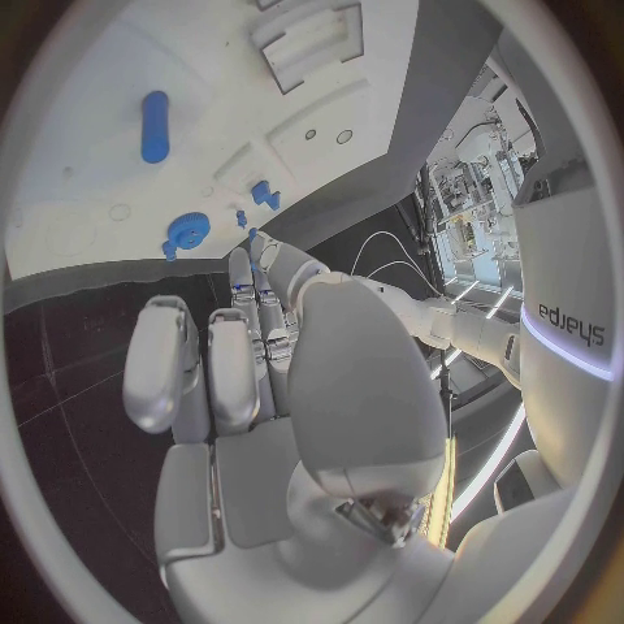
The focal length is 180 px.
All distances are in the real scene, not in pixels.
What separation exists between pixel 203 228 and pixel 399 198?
0.660 meters

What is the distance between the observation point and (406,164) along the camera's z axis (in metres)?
0.313

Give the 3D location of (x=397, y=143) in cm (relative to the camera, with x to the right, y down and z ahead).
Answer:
(15.8, -23.2, 22.7)

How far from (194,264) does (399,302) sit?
45.6 cm

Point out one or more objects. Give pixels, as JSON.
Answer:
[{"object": "blue peg", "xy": [156, 126]}]

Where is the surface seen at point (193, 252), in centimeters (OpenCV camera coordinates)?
(-21.3, -8.8, 28.4)

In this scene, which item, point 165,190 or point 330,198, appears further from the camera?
point 330,198

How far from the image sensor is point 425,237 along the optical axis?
61.5 cm

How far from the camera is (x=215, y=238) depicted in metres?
0.284

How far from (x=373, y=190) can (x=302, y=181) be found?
0.847ft

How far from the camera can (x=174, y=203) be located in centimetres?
15.4

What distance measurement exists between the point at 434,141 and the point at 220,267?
1.850 feet

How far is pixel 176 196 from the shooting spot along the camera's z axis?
0.484 feet

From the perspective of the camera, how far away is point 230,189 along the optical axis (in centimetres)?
18.7

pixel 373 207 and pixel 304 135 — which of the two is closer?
pixel 304 135

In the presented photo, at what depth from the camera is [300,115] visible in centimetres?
12.9

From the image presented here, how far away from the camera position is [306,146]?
0.172 m

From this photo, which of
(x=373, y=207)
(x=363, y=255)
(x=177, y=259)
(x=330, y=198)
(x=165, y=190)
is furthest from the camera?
(x=363, y=255)
